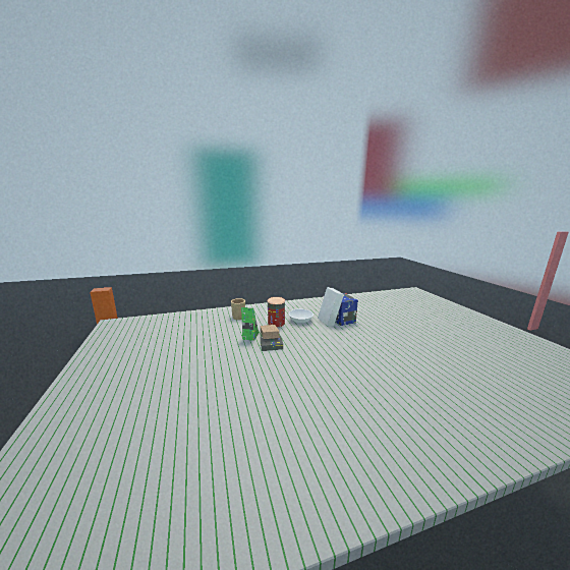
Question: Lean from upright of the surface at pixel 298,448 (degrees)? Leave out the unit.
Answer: 90

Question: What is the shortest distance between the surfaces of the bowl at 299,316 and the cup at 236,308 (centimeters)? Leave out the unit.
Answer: 19

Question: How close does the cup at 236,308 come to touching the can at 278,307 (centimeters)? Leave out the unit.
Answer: 11

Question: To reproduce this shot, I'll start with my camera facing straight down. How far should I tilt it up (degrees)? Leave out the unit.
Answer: 72

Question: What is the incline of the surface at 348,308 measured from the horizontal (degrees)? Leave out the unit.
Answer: 90

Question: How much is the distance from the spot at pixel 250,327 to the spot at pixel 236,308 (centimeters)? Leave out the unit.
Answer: 19

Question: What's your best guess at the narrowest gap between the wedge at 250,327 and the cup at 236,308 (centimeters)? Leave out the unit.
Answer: 12

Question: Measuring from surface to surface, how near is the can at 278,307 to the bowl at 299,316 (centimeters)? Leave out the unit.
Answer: 2

